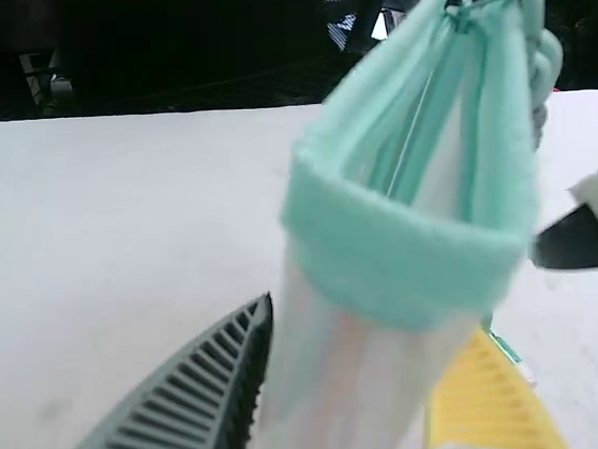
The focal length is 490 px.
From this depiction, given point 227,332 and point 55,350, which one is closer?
point 227,332

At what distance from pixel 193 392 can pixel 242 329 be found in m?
0.030

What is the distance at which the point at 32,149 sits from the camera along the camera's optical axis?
1.142ft

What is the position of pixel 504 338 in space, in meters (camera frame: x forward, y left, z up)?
(0.291, -0.121, -0.067)

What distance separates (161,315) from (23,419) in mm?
80

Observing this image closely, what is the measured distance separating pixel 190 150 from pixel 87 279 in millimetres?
132

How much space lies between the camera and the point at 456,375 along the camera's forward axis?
0.384ft

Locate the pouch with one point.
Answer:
(412, 237)

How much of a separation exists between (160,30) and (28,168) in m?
0.359

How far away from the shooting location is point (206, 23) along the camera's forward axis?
0.630m

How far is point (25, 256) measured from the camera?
288 mm

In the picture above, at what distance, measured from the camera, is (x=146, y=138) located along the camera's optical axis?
375 millimetres

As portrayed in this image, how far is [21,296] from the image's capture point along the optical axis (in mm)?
270

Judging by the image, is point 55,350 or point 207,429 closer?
point 207,429

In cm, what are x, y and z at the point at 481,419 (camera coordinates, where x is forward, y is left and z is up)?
(10.2, -3.8, -4.0)

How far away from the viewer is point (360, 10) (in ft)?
2.238

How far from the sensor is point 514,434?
97 mm

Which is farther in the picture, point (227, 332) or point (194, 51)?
point (194, 51)
